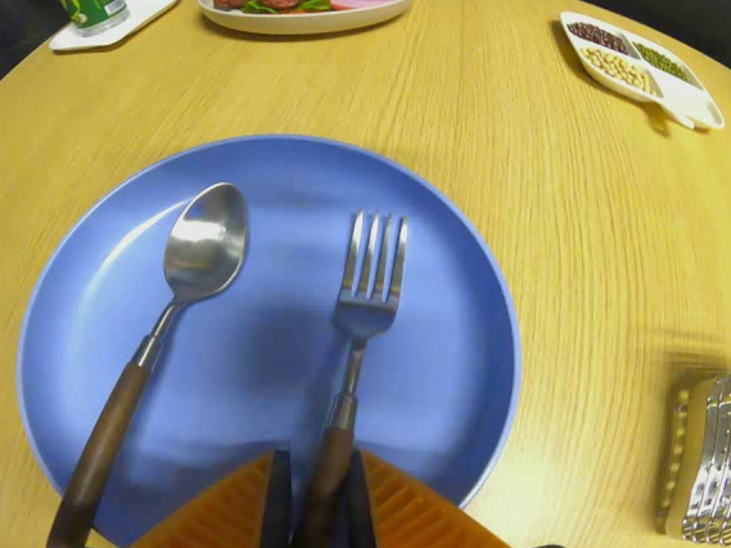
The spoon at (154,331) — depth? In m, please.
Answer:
0.152 meters
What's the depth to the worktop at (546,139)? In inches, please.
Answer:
9.1 inches
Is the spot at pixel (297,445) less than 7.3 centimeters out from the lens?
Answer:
nope
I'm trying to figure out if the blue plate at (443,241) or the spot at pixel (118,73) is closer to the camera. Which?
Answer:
the blue plate at (443,241)
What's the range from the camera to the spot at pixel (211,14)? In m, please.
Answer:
0.277 meters
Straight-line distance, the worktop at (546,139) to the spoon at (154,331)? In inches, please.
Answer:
9.7 inches
